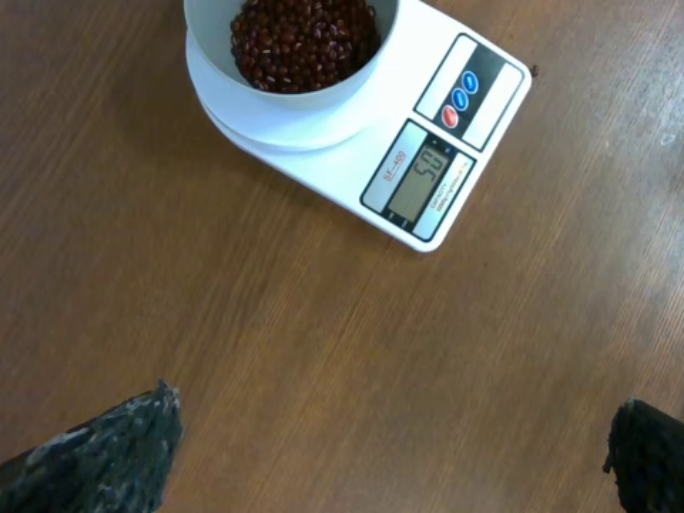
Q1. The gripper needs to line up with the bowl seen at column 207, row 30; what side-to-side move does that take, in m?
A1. Left 0.113 m.

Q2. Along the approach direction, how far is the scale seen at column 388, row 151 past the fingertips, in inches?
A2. About 9.5 in.

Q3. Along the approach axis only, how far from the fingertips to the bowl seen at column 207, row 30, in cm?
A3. About 22.7 cm.

